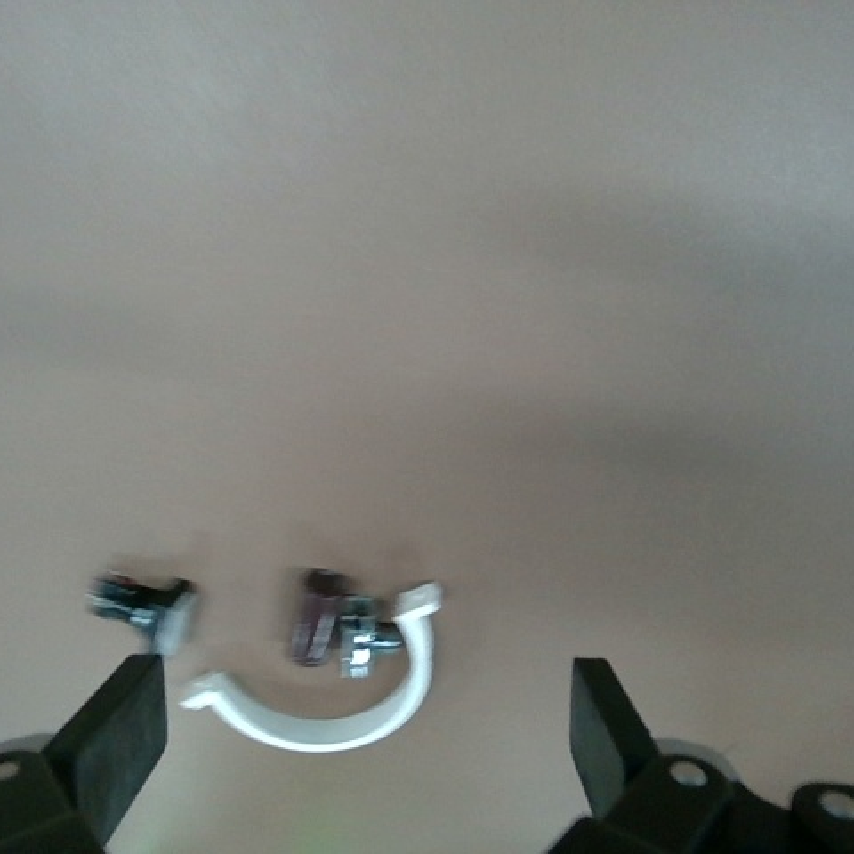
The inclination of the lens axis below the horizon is 68°.
